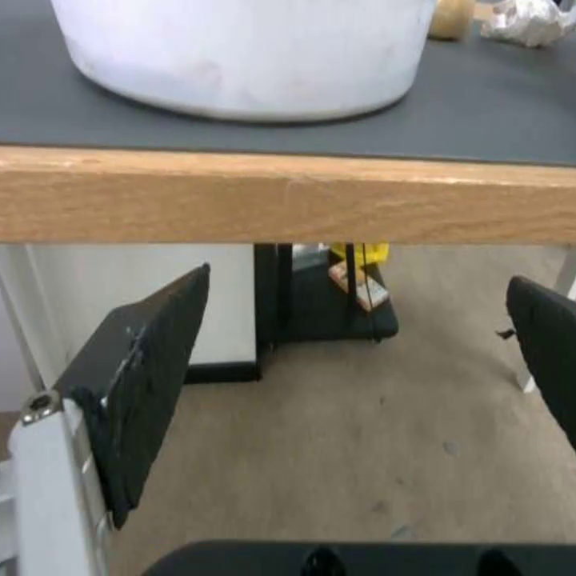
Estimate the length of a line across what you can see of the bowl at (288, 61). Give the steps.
Real size ≈ 15.9 cm
Endpoints: (72, 61), (419, 61)
Size in pixels = 419 − 72 = 347 px
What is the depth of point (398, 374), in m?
1.142
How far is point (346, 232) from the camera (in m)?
0.152
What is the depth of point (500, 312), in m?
1.394
